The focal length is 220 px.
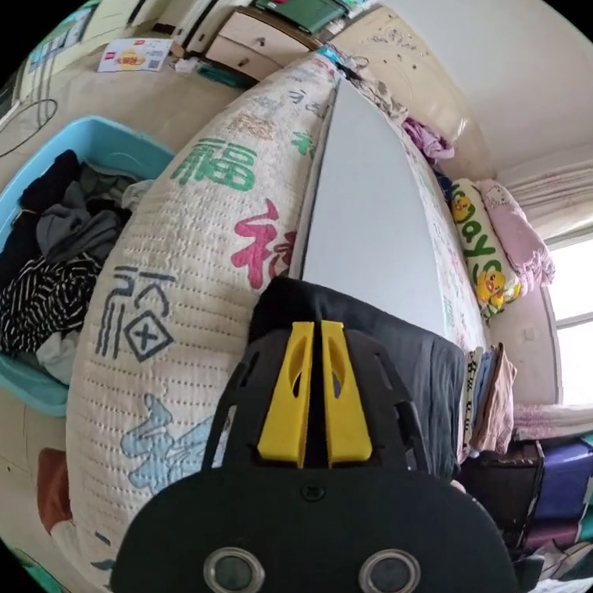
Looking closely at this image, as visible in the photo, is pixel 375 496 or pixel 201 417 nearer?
pixel 375 496

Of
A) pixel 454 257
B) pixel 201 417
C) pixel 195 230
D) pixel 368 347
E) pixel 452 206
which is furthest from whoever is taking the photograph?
pixel 452 206

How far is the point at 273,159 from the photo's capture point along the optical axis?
0.993ft

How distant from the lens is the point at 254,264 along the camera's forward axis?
231mm

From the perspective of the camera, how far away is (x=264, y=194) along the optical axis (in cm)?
27.0

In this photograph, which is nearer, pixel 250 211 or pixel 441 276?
pixel 250 211

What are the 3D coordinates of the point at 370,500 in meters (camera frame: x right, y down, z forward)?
(0.017, 0.049, 0.037)

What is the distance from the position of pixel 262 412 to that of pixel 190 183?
24.5 centimetres

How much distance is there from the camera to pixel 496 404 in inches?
20.57

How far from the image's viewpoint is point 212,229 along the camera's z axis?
214 millimetres

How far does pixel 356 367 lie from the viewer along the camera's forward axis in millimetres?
86

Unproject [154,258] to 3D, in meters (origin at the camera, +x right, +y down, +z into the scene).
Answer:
(-0.121, -0.034, 0.166)

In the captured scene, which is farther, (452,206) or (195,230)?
(452,206)

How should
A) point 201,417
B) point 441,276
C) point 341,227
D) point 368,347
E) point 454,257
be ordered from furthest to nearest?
point 454,257, point 441,276, point 341,227, point 201,417, point 368,347

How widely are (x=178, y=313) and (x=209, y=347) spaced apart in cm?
3.9

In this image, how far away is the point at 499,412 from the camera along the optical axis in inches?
20.42

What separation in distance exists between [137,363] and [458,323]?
0.842 meters

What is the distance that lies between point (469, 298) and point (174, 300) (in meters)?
1.134

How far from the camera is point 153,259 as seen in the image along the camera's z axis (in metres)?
0.165

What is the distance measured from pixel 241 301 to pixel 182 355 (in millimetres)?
75

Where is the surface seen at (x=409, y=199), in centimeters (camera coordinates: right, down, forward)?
(33.3, -30.3, 58.1)

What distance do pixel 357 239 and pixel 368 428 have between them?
326 mm

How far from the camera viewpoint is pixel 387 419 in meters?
0.063
